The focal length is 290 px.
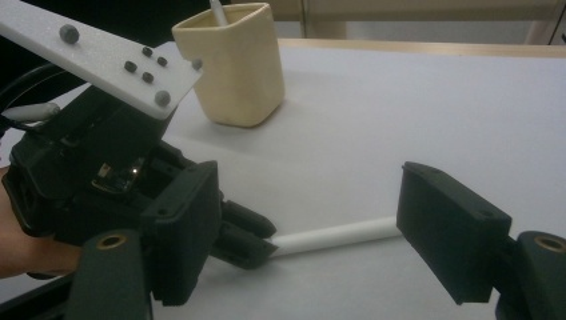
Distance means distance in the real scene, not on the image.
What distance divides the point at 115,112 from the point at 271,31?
8.74 inches

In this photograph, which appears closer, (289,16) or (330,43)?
(330,43)

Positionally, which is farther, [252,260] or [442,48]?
[442,48]

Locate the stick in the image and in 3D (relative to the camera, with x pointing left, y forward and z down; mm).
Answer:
(334, 235), at (-35, 193, 50)

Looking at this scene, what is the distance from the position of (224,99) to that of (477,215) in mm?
268

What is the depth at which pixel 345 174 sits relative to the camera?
9.76 inches

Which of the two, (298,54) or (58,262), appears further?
(298,54)

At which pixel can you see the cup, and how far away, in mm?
[232,60], 269 mm

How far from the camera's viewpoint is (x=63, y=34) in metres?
0.10

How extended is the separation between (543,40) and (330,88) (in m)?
1.35

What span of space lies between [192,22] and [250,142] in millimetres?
142

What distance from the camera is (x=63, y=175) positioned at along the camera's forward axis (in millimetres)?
115

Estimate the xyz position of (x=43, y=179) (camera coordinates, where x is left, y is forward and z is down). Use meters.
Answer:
(0.091, 0.110, 0.007)

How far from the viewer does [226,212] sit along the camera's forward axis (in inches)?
7.47

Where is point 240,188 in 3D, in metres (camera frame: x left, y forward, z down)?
(0.036, 0.254, 0.024)

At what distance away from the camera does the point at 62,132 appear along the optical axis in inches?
4.48

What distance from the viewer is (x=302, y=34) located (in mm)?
1733

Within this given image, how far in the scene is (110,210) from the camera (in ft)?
0.40

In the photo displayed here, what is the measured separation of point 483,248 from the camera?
0.227 ft
